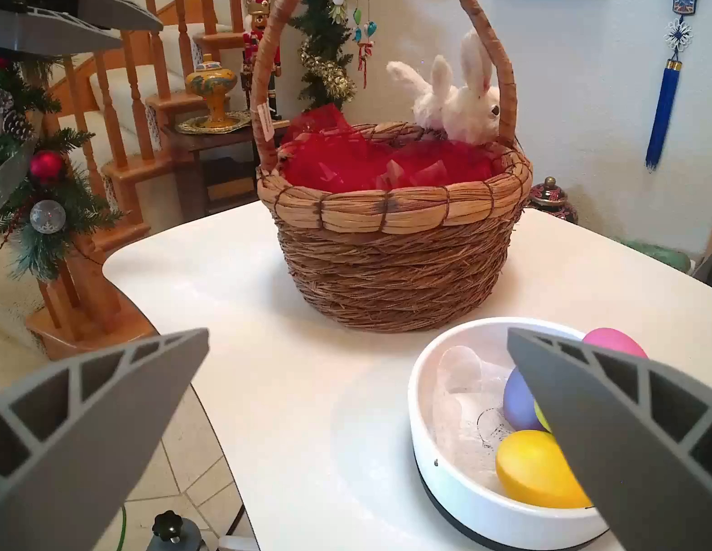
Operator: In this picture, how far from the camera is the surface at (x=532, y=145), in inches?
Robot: 59.5 inches
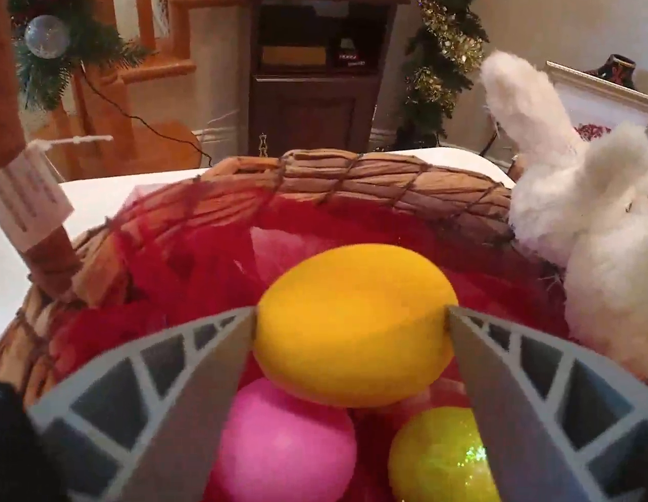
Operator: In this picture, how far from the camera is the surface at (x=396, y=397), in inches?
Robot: 4.8 inches
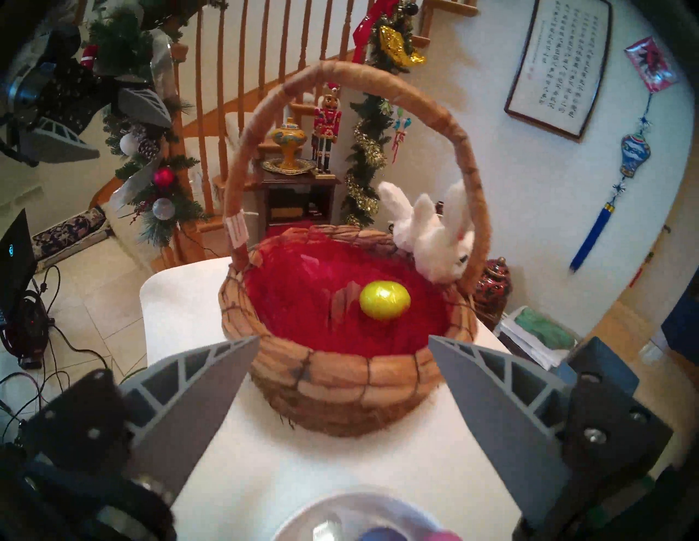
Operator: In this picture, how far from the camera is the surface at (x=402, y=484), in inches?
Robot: 8.5 inches
